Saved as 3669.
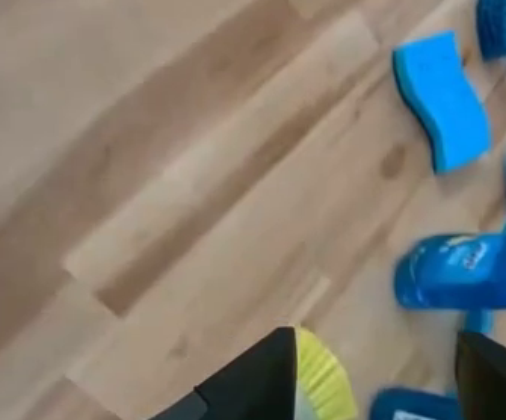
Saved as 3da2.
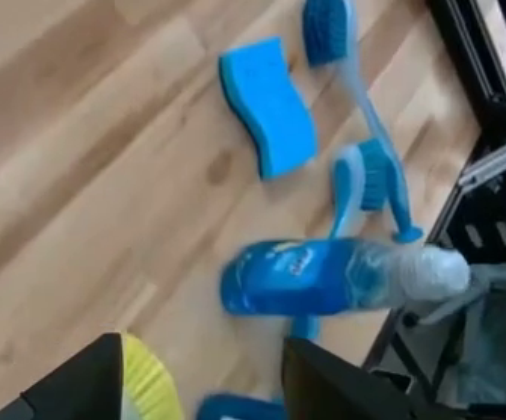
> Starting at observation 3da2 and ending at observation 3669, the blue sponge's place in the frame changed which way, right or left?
right
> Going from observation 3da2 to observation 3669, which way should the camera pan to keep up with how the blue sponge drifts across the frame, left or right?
right
